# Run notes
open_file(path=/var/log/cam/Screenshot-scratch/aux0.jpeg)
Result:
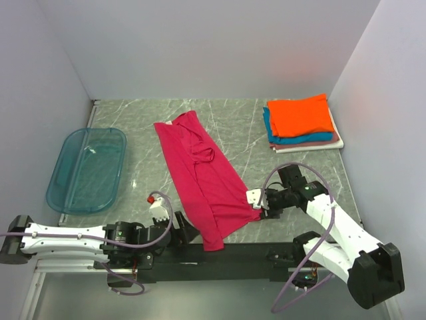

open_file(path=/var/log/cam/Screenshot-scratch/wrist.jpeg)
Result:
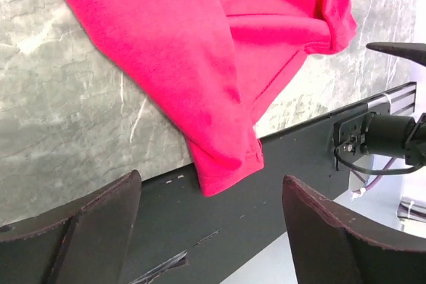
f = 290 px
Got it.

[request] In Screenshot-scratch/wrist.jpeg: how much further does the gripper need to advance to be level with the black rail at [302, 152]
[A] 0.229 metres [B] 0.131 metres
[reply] [B] 0.131 metres
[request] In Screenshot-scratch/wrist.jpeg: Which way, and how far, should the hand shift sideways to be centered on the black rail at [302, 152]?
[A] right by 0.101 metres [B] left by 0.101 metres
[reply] [A] right by 0.101 metres
